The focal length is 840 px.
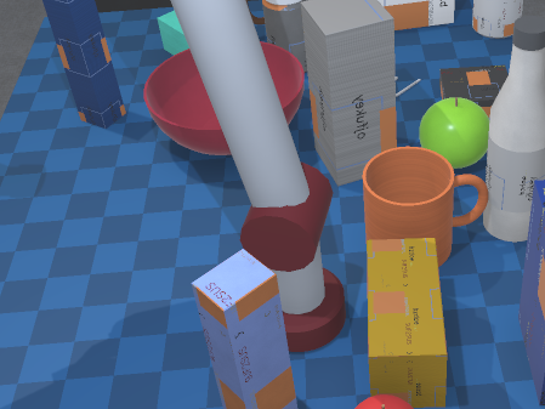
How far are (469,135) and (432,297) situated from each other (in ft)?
0.801

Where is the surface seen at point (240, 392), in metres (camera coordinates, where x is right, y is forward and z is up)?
(-0.023, 0.630, -0.139)

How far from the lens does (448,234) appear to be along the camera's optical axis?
2.626 ft

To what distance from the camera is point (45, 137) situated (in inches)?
41.30

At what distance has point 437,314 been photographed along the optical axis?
0.680 metres

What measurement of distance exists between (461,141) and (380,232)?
0.518 feet

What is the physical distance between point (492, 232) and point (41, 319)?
447 mm

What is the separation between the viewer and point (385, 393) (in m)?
0.690

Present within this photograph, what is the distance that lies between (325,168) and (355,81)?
0.452 feet

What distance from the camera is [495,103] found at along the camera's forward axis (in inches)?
29.66

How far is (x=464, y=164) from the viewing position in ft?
2.928

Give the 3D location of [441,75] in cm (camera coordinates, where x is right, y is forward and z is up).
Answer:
(20.6, 101.2, 15.7)

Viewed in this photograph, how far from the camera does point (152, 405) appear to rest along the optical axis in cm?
73.7

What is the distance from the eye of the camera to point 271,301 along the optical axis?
0.598 meters
